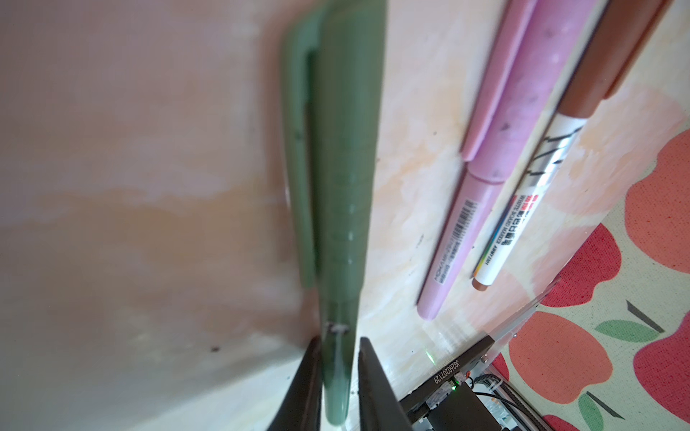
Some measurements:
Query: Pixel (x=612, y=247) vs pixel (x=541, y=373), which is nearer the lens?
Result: pixel (x=612, y=247)
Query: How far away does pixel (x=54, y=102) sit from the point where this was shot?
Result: 3.0 centimeters
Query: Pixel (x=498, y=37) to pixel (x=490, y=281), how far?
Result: 12.6 centimeters
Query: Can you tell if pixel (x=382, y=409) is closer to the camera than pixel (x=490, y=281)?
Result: yes
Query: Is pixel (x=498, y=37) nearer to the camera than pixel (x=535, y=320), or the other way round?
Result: pixel (x=498, y=37)
